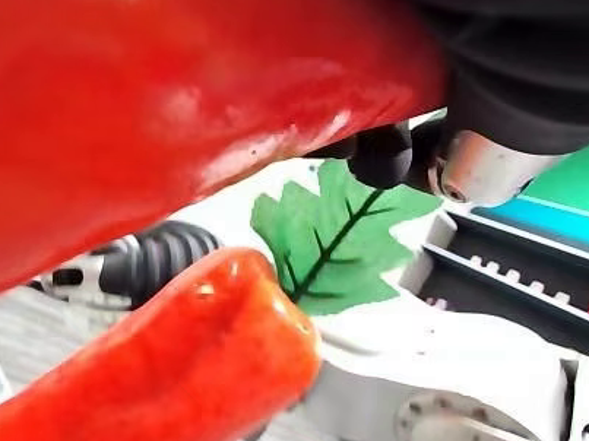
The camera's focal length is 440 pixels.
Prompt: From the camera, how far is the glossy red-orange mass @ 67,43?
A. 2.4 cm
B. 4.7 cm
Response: B

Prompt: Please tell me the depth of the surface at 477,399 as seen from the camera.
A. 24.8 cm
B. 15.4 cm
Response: B

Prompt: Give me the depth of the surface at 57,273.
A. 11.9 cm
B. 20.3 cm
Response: B

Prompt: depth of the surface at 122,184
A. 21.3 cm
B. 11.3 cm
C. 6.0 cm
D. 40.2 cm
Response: C

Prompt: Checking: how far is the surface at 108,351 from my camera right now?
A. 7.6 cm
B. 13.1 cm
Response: B

